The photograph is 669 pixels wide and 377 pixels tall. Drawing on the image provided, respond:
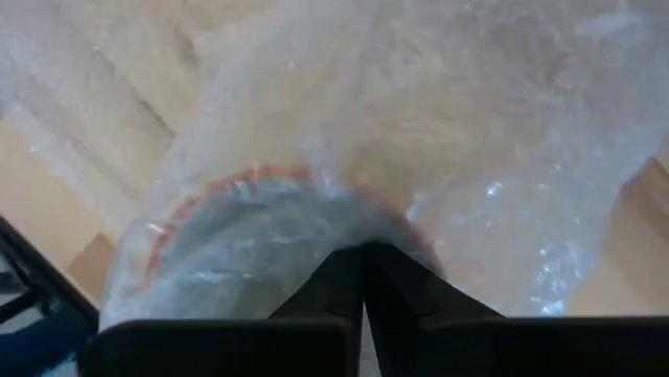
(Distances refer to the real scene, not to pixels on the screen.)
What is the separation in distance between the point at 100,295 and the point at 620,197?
1.047 ft

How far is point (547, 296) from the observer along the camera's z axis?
0.184 m

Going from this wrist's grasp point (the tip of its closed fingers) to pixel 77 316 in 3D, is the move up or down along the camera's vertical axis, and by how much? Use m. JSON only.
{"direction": "down", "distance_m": 0.072}

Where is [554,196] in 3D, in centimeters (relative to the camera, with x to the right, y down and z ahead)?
(11.4, 0.3, 17.1)

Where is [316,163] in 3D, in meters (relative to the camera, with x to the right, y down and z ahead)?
(-0.008, -0.014, 0.183)

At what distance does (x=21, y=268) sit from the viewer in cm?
23.7

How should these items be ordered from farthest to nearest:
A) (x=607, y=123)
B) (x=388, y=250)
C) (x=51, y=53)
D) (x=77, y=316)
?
(x=77, y=316) → (x=51, y=53) → (x=607, y=123) → (x=388, y=250)

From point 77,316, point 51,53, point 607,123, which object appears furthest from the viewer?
point 77,316

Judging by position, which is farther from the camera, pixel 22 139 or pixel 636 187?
pixel 22 139

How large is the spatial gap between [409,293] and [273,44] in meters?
0.152

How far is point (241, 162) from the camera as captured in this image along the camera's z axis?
0.189 metres

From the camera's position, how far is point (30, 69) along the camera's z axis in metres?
0.201

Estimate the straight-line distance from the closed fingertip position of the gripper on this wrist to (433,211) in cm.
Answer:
8.6

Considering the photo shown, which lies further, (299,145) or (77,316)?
(77,316)

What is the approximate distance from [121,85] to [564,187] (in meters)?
0.247

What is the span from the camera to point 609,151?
0.530 ft

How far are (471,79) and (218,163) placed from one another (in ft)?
0.462

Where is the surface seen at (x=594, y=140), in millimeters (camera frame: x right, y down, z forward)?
(127, -24, 162)

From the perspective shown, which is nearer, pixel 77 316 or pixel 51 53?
pixel 51 53

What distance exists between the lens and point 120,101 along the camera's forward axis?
197 millimetres

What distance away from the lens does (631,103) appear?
156 mm

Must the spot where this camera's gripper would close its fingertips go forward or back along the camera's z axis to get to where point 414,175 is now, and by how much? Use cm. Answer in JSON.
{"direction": "forward", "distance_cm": 7.1}

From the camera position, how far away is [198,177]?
0.645 ft

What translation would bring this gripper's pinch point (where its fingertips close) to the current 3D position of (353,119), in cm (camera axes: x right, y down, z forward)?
(0.1, -5.5, 6.8)

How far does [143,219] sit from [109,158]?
42 millimetres

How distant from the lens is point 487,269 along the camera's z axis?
0.185m

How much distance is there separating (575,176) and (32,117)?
12.29 inches
